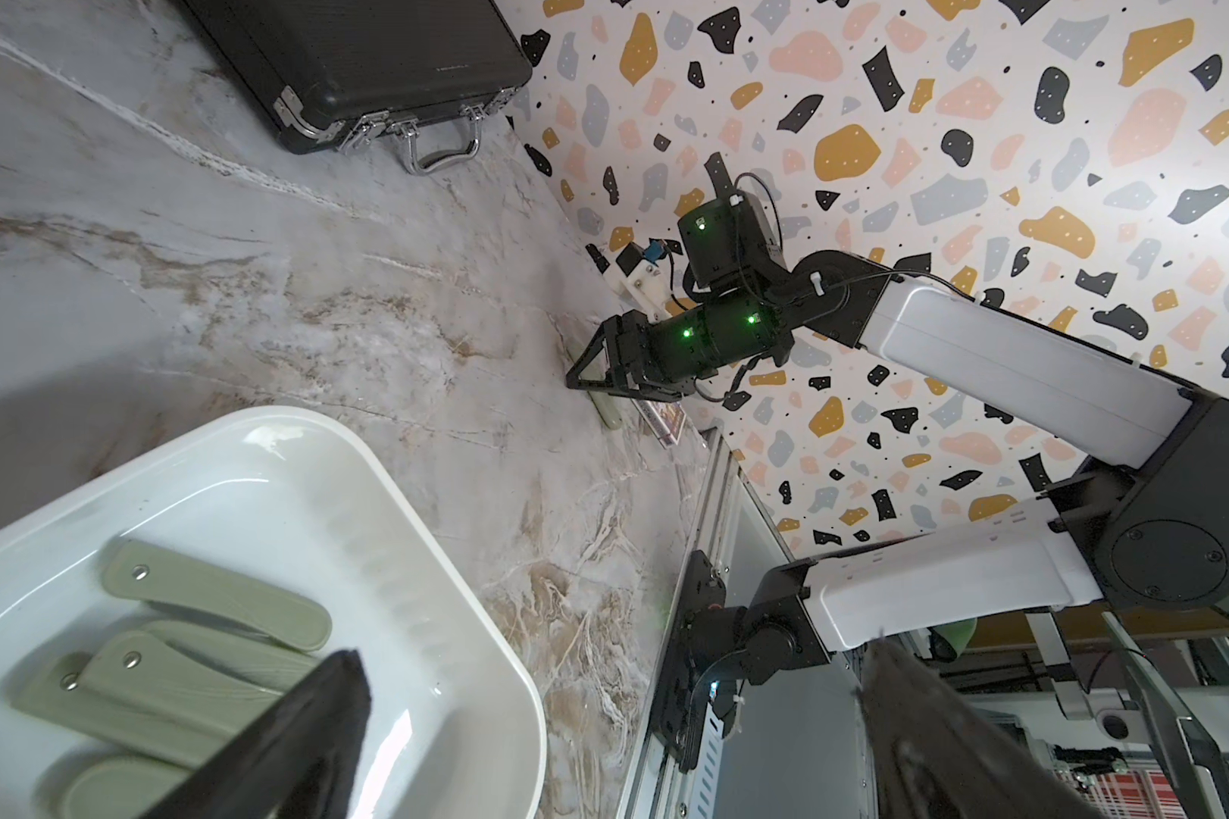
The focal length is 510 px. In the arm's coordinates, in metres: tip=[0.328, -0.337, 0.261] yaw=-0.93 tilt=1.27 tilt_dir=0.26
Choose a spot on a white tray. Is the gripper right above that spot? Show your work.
White tray: at (267, 492)
Where the gripper would land: (200, 728)
Gap right in the picture ≈ -0.008 m, ignoring height (the point only appears right of the landing spot because of the viewpoint)
Gap up in the picture ≈ 0.102 m
Picture right, in the arm's axes = (cos(yaw), sin(yaw)) = (cos(-0.93), sin(-0.93)) = (0.598, -0.802)
Picture up, in the arm's axes = (-sin(yaw), cos(yaw)) = (0.802, 0.598)
Move = gap right × picture right + gap up × picture up = -0.008 × (0.598, -0.802) + 0.102 × (0.802, 0.598) = (0.077, 0.067) m
Goal = tip + move = (0.328, -0.337) + (0.077, 0.067) = (0.405, -0.270) m
Distance to move = √(0.077² + 0.067²) = 0.102 m
Lined up (within 0.02 m)? 0.102 ≥ 0.02, so no
